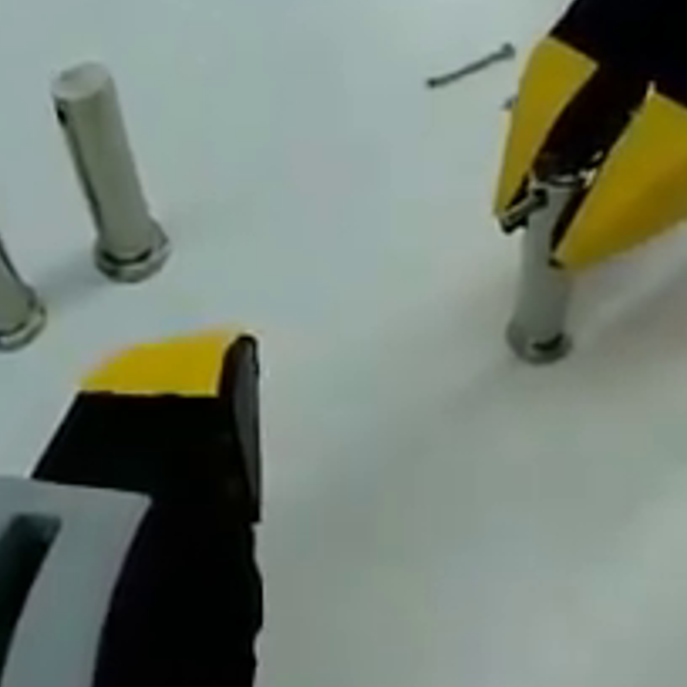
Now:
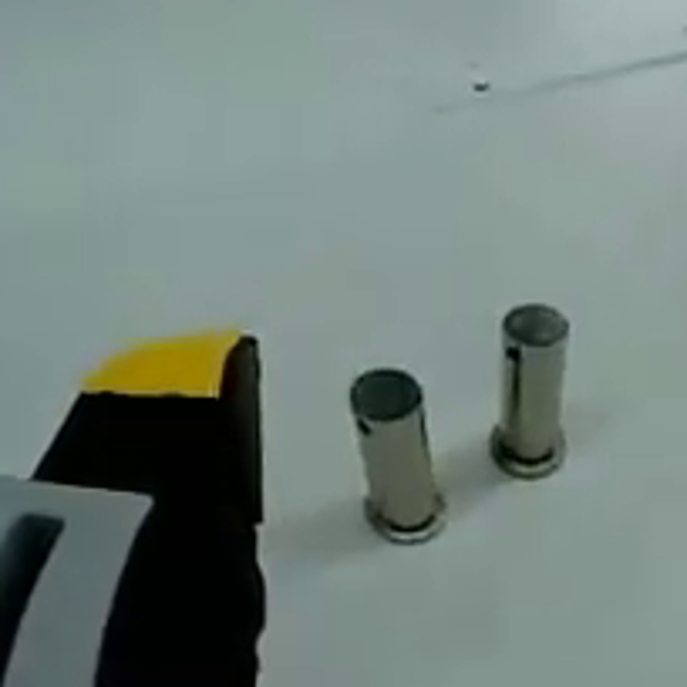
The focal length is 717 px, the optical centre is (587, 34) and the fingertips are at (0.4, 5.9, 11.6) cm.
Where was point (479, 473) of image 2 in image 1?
[82, 277]
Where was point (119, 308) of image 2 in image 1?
out of view
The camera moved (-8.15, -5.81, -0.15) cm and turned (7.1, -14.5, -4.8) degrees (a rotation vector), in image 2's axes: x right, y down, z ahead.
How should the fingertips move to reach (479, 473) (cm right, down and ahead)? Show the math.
In image 1: (82, 277)
Lens distortion: too large to triangulate
Depth by eye ≈ 20.5 cm
Right of the camera ≈ -3.6 cm
Down from the camera ≈ 14.6 cm
From the fingertips = (right, down, depth) - fingertips = (-3.6, 14.6, 20.5) - (0.4, 5.9, 11.6) = (-4.0, 8.7, 8.9) cm
Between the fingers? no
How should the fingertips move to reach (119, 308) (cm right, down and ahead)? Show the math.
In image 1: out of view, so can't triangulate
Depth by eye ≈ 23.8 cm
Right of the camera ≈ -19.7 cm
Down from the camera ≈ 11.5 cm
From the fingertips = (right, down, depth) - fingertips = (-19.7, 11.5, 23.8) - (0.4, 5.9, 11.6) = (-20.1, 5.6, 12.2) cm
Between the fingers? no
